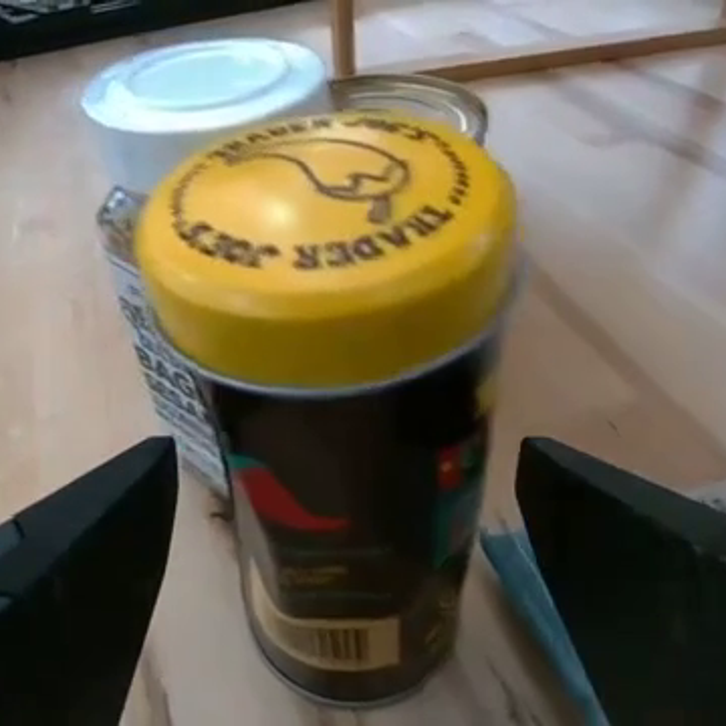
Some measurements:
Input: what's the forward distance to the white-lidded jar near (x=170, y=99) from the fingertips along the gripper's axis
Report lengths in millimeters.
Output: It's 24 mm.
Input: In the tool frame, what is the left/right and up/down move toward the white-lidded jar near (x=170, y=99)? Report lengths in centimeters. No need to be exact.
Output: It's 3 cm left and 6 cm up.
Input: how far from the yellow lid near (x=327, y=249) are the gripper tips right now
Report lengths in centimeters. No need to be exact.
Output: approx 5 cm
